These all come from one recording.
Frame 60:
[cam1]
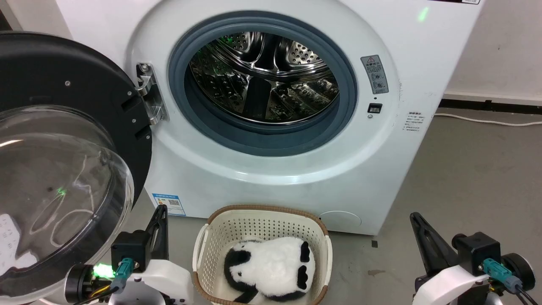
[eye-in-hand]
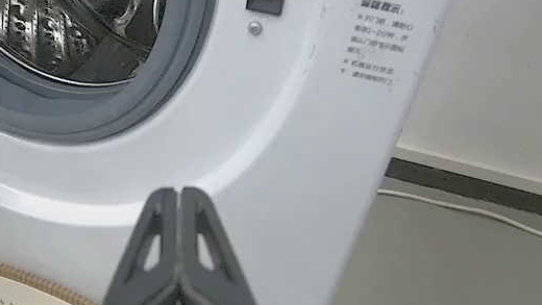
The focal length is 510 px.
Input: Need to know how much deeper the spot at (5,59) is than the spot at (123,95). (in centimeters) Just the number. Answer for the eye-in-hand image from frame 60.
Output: 11
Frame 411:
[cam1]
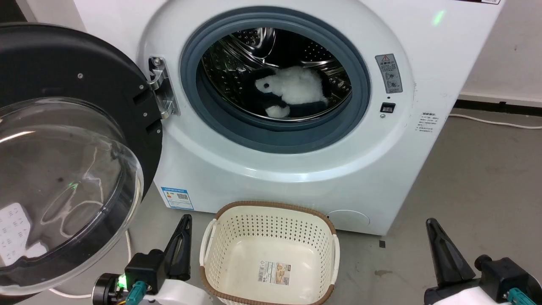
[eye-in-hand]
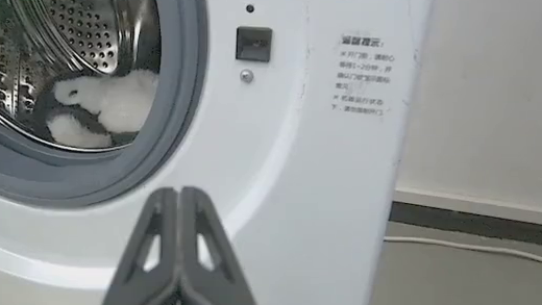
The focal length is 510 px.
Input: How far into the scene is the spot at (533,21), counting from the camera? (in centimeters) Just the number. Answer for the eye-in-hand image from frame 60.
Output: 80
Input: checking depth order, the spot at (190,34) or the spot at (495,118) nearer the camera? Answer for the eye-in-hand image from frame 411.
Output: spot at (190,34)
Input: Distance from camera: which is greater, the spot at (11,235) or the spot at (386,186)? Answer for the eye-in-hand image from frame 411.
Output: spot at (11,235)
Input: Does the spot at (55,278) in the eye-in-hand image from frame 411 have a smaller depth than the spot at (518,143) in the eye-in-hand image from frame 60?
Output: Yes.
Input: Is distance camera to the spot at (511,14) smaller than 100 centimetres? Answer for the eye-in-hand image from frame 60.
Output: Yes.
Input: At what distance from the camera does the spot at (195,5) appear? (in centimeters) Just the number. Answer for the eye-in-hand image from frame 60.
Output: 33
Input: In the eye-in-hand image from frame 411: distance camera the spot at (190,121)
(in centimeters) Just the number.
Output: 38
